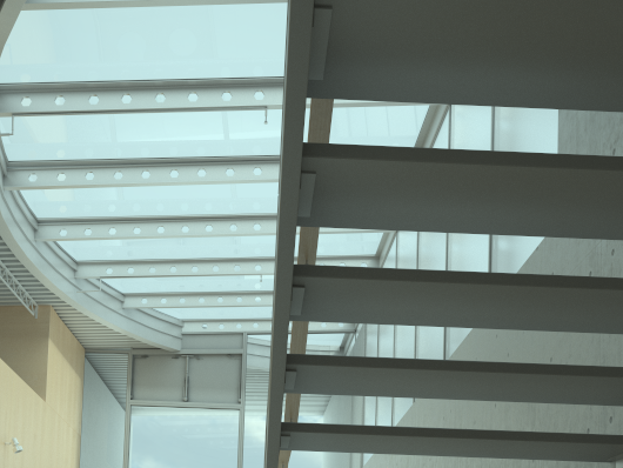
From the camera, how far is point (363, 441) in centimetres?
415

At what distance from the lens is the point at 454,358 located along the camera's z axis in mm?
8427

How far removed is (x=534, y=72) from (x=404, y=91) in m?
0.32

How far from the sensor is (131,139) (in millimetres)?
10815

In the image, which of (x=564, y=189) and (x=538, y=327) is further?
(x=538, y=327)

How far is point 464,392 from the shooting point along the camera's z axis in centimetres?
393

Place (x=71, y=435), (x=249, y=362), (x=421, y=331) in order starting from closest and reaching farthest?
(x=421, y=331) → (x=71, y=435) → (x=249, y=362)

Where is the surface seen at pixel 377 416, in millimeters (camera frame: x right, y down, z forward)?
(932, 2447, 13776)

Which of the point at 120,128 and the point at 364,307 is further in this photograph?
the point at 120,128

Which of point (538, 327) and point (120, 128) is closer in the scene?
point (538, 327)

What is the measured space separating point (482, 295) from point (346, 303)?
450 millimetres

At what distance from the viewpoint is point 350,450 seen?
14.4ft

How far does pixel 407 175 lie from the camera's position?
288 centimetres

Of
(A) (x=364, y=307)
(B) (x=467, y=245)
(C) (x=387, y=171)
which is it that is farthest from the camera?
(B) (x=467, y=245)

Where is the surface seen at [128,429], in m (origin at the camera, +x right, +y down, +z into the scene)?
(-3.16, 3.26, 17.08)

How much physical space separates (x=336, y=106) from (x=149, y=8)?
203 centimetres

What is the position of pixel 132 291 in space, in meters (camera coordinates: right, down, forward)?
(-2.80, 0.86, 15.98)

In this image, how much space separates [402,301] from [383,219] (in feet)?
1.15

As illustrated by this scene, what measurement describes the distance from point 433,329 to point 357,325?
7.79 m

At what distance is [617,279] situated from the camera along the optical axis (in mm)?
3241

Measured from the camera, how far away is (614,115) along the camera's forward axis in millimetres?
5069

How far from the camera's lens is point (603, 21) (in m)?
2.50

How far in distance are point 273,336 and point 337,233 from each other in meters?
9.79
